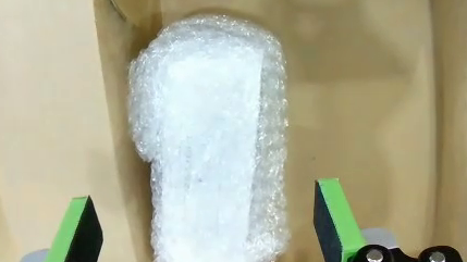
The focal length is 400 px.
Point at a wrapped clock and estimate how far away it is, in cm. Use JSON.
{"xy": [212, 135], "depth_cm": 18.0}
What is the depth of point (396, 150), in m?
0.236
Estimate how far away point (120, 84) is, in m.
0.198
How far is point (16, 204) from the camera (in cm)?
25.2
